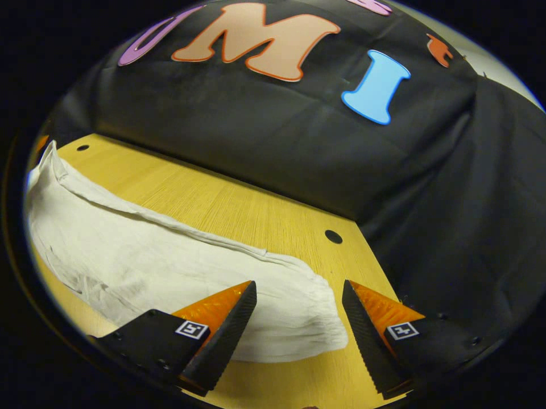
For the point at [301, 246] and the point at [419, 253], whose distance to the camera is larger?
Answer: the point at [419, 253]
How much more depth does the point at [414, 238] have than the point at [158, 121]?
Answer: ~16.3 cm
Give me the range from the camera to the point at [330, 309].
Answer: ~22.4 cm
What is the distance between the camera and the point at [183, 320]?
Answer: ~7.1 cm
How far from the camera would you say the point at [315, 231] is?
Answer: ~44.8 cm
